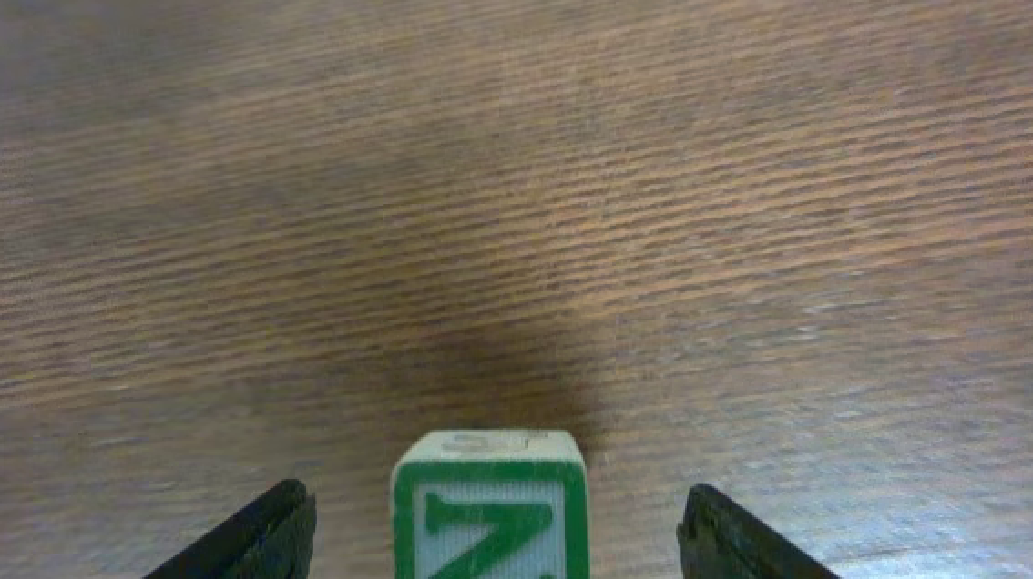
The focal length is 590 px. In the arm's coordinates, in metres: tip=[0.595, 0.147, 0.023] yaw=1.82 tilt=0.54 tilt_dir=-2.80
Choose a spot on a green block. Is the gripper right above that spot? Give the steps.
Green block: pixel (489, 516)
Going straight down, the gripper lands at: (492, 514)
Error right in the image ≈ 0.000 m
Error up in the image ≈ 0.002 m
Image right, in the arm's axes = (cos(yaw), sin(yaw)) = (cos(1.82), sin(1.82)) = (-0.247, 0.969)
Image up, in the arm's axes = (-sin(yaw), cos(yaw)) = (-0.969, -0.247)
Move = error right × image right + error up × image up = 0.000 × (-0.247, 0.969) + 0.002 × (-0.969, -0.247) = (-0.002, 0.000) m
Target = tip + move = (0.595, 0.147) + (-0.002, 0.000) = (0.593, 0.147) m
Distance to move = √((-0.002)² + 0.000²) = 0.002 m
Lined up (within 0.02 m)? 0.002 < 0.02, so yes
